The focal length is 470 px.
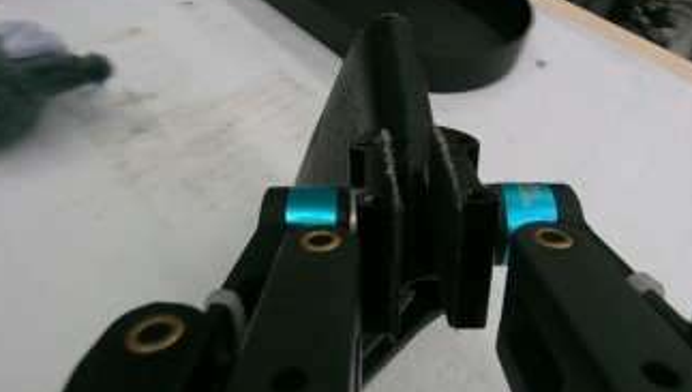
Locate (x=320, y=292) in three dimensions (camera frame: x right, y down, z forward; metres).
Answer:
(-0.003, 0.013, 0.065)

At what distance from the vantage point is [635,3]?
1566 millimetres

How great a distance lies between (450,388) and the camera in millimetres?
187

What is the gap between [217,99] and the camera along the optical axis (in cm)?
29.5

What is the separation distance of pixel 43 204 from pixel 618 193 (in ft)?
1.010

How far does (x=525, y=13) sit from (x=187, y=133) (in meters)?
0.256

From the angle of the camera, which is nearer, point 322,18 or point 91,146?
point 91,146

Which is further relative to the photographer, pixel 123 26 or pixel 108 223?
pixel 123 26

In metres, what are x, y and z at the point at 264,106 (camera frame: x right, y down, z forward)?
(-0.050, -0.056, 0.293)

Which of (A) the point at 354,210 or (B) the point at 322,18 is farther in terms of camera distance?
(B) the point at 322,18

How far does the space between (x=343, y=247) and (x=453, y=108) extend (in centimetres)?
24.7

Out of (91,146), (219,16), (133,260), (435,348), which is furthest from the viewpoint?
(219,16)

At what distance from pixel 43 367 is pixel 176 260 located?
63mm

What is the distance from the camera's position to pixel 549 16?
39.0 cm

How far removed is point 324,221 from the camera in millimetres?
89

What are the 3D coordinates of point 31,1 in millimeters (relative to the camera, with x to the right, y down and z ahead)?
(-231, -144, 354)

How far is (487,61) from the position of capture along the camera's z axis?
29.9 centimetres

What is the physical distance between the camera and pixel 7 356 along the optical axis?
0.189 metres

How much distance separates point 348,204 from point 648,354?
5.5 centimetres

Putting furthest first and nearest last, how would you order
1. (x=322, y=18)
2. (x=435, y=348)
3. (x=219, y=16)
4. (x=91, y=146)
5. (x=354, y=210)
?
(x=219, y=16)
(x=322, y=18)
(x=91, y=146)
(x=435, y=348)
(x=354, y=210)

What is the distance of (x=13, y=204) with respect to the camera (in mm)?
235

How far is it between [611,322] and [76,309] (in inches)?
8.24

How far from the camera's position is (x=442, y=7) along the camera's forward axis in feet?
1.262
